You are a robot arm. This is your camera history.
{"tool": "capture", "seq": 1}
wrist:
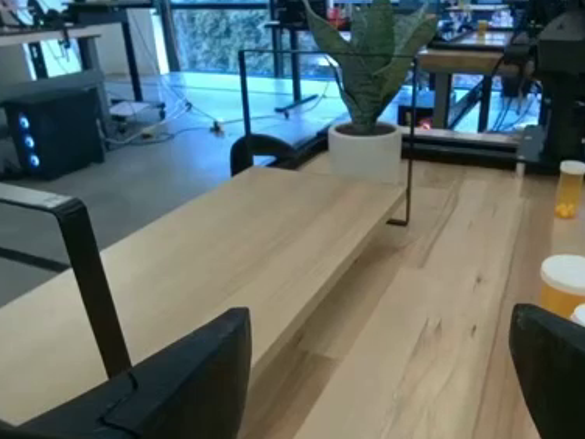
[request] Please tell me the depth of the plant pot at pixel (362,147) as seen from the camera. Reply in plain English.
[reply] The plant pot at pixel (362,147) sits about 24.3 inches away.
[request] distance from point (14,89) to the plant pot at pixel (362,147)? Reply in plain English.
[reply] Looks like 125.3 inches.
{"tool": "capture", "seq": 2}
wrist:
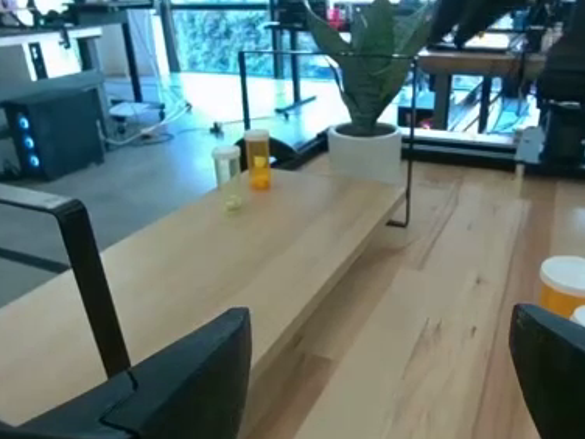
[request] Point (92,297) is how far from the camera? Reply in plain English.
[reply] The depth is 7.3 inches.
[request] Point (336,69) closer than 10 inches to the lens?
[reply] no
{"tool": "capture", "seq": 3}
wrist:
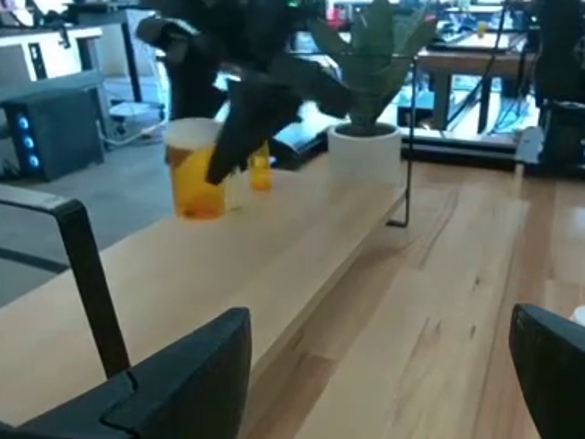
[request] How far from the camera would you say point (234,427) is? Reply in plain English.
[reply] About 3.6 inches from the camera.
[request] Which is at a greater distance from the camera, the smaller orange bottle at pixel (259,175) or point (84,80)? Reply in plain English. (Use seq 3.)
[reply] Point (84,80), it's more distant.
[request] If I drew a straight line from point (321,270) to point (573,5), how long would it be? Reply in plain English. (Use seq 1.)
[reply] Around 14.6 inches, point to point.
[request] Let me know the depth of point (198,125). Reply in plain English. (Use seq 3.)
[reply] 14.5 inches or so.
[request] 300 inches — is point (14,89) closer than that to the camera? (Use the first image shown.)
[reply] yes
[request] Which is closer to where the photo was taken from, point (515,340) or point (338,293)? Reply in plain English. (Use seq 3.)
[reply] The nearer one is point (515,340).
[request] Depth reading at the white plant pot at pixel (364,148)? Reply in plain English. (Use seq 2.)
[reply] Somewhere near 24.3 inches.
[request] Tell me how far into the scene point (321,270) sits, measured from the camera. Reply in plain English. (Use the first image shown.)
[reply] Estimated at 15.3 inches.
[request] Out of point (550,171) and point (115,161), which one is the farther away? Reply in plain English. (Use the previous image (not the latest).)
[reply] Farther: point (115,161)
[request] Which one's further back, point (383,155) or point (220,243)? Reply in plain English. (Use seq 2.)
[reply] My answer is point (383,155).
